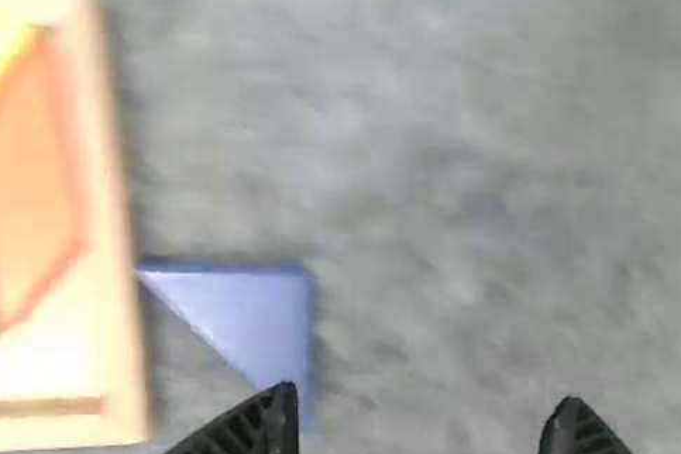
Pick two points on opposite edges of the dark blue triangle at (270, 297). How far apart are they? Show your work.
Physical span: about 3.4 cm
Endpoints: (220, 353), (300, 265)
Span in the image = sqrt((300 - 220)^2 + (353 - 265)^2) = 119 px
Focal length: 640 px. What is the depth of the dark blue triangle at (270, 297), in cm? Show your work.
Depth = focal length * physical span / span in the image = 640 * 3.4 / 119 = 18.3 cm
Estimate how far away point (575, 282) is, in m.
0.191
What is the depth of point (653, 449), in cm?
20.4
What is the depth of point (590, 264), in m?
0.190
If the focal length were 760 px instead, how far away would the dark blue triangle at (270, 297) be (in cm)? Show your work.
Depth = focal length * physical span / span in the image = 760 * 3.4 / 119 = 21.7 cm
